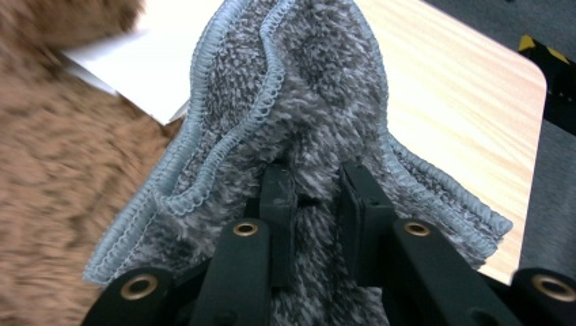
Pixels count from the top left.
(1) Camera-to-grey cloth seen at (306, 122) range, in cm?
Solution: 9.4
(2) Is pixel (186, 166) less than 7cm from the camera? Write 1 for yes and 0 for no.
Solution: 0
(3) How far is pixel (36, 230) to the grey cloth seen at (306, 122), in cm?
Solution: 19.7
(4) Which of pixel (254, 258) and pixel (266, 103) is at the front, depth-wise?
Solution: pixel (254, 258)
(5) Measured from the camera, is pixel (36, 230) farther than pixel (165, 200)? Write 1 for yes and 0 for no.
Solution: 1
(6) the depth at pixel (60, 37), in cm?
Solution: 22.1
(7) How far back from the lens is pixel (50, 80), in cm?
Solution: 21.2
